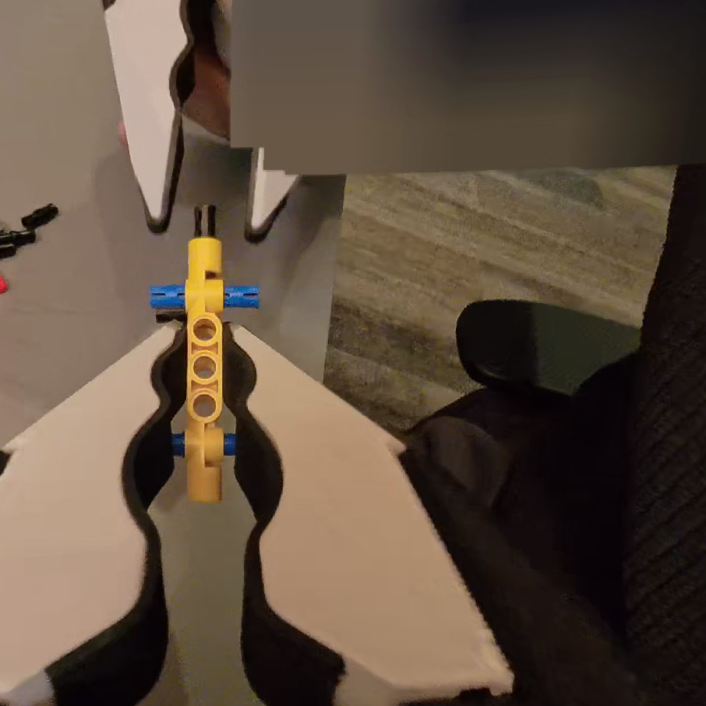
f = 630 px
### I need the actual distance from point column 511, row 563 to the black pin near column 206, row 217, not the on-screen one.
9.8cm

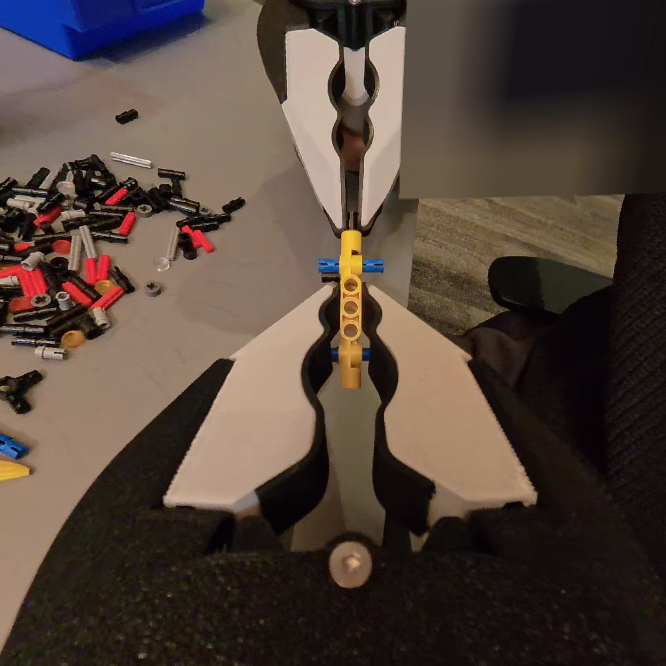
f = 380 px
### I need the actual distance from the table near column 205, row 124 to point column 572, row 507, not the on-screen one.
32.8cm

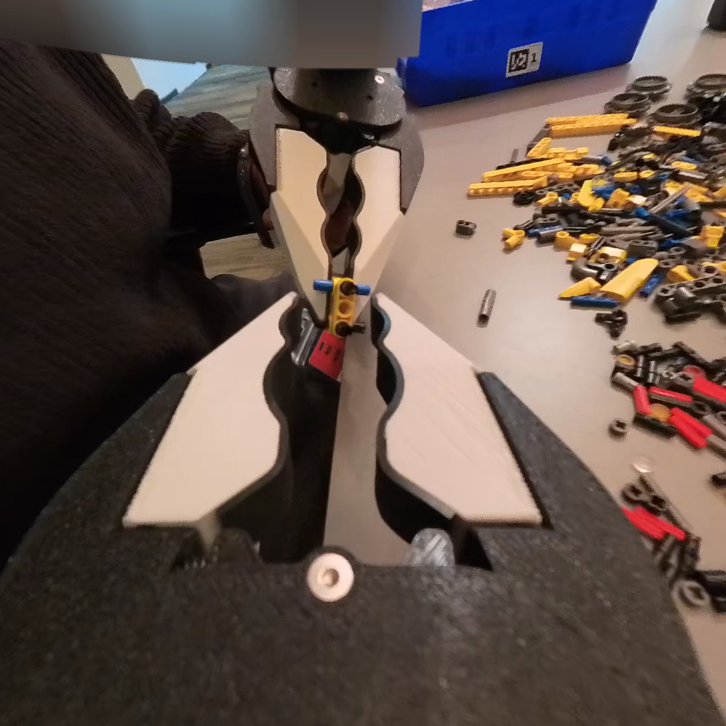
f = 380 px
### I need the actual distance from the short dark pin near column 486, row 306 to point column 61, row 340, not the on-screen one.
23.3cm

